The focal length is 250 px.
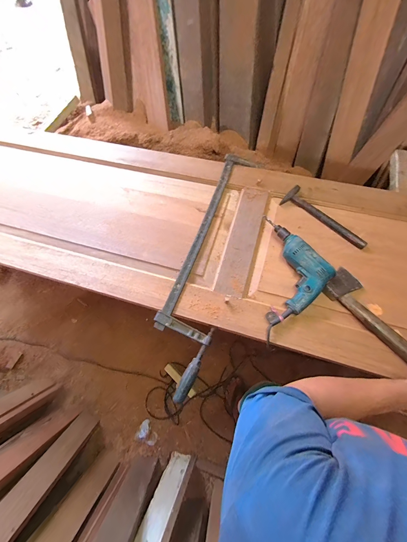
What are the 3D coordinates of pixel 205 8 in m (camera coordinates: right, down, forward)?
(0.008, -0.993, 0.931)

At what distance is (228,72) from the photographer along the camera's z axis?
3.555 ft

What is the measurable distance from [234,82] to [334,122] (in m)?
0.483

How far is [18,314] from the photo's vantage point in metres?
1.550

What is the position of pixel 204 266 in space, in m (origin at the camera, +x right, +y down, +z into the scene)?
(0.002, -0.013, 0.765)

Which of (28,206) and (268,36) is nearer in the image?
(28,206)

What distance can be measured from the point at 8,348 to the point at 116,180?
1277 millimetres

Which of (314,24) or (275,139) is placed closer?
(314,24)

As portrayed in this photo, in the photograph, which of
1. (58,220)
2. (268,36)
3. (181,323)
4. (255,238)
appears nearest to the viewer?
(181,323)

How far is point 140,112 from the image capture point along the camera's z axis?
123.6 cm

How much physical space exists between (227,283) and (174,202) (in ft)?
1.202

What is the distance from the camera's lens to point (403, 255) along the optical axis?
0.740 meters

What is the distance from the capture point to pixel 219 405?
131.6 centimetres

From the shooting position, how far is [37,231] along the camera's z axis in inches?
33.62

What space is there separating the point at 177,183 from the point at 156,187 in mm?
79

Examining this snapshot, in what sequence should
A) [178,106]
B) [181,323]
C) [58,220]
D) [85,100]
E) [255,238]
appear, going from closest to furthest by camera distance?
[181,323], [255,238], [58,220], [178,106], [85,100]

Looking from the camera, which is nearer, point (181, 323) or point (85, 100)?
point (181, 323)

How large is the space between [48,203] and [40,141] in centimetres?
35.4

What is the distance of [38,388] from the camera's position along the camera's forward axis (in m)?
1.347

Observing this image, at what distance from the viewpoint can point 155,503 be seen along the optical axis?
103.5 centimetres

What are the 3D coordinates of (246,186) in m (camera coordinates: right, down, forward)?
(0.153, -0.299, 0.877)

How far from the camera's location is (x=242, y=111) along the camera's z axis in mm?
1172

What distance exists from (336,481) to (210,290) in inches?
21.50
